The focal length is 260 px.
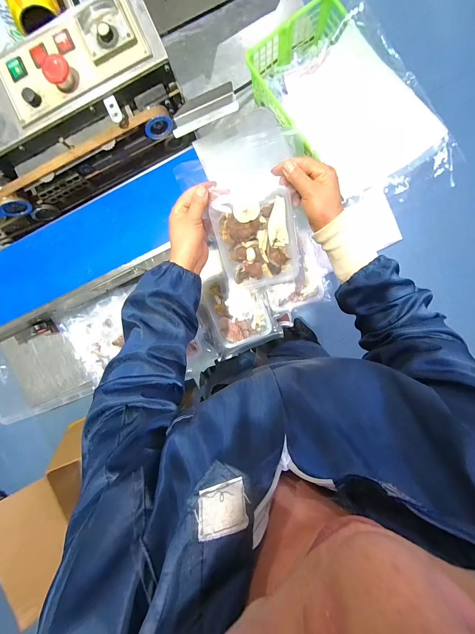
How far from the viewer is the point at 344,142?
0.619 m

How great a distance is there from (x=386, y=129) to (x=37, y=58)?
64.8cm

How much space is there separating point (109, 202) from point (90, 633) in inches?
22.40

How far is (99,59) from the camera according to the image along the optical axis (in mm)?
382

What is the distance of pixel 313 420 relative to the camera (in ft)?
0.768

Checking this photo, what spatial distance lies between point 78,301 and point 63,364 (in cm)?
22.8

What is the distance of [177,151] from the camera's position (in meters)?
0.511

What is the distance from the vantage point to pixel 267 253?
0.438 metres

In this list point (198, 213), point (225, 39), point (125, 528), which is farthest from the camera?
point (225, 39)

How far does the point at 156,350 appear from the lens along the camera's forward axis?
353mm

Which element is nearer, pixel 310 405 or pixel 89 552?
pixel 89 552

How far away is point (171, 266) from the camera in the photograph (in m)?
0.366

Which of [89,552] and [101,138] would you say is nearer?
[89,552]

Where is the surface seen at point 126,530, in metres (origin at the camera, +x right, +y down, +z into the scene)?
(-0.084, 0.161, 0.194)

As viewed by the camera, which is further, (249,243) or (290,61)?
(290,61)

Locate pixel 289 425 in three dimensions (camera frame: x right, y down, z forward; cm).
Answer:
(4.7, 9.7, 22.9)

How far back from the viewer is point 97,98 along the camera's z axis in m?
0.398

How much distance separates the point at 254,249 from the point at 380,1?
2.114 metres

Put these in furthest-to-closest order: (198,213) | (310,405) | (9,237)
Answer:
(9,237), (198,213), (310,405)

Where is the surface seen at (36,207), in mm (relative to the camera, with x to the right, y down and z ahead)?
(-384, -210, 491)

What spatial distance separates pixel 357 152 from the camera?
2.027 feet

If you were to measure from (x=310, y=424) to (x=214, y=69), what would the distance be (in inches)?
32.33

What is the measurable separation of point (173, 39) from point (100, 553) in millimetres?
955
